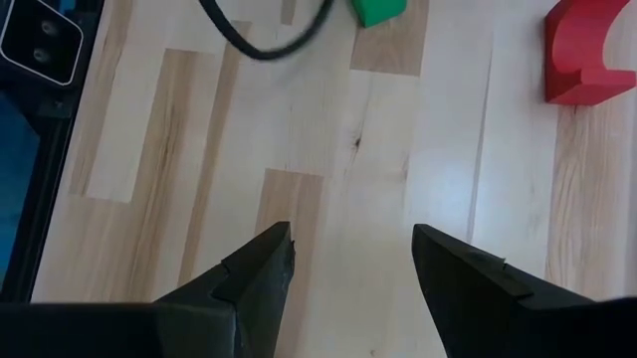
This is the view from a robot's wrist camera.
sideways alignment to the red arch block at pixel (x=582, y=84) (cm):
right by 12.9
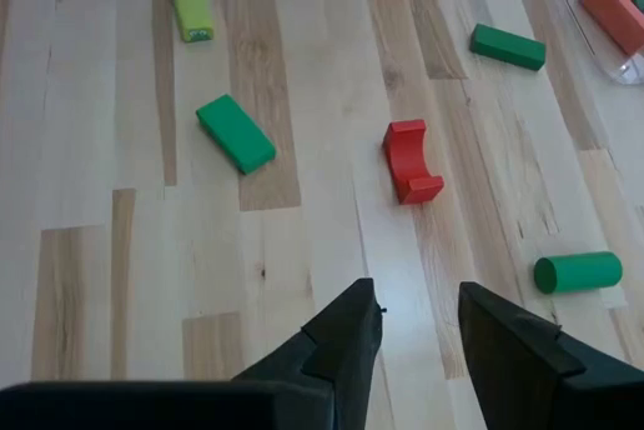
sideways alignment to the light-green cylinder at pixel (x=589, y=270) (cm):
right by 15.2
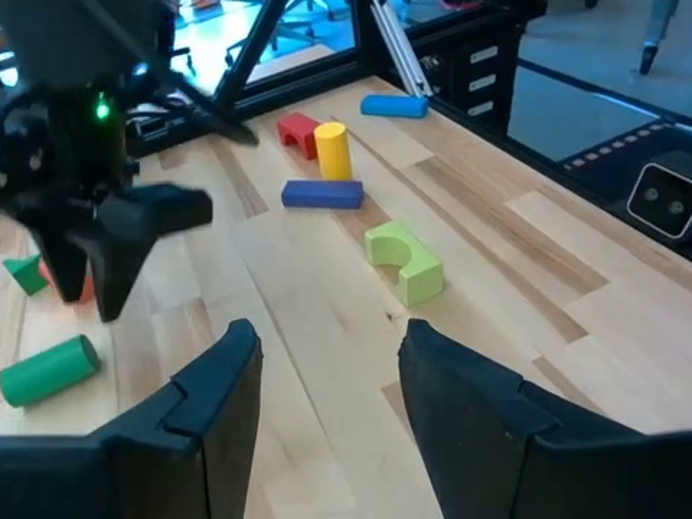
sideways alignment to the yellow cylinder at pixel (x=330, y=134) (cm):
right by 3.0
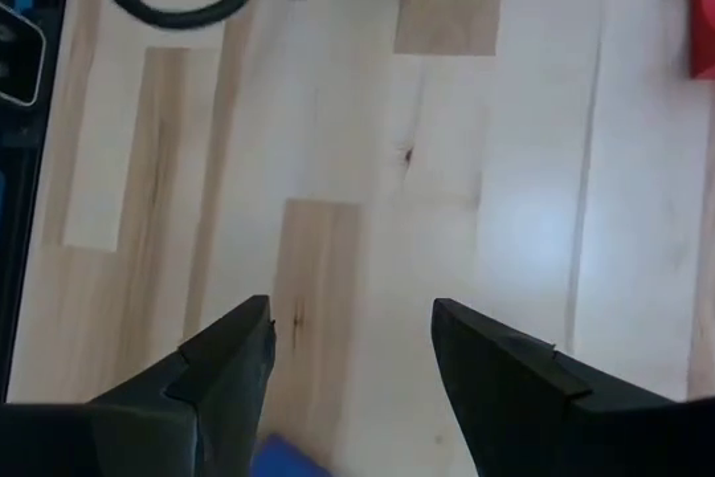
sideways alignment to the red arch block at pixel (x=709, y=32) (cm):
right by 14.7
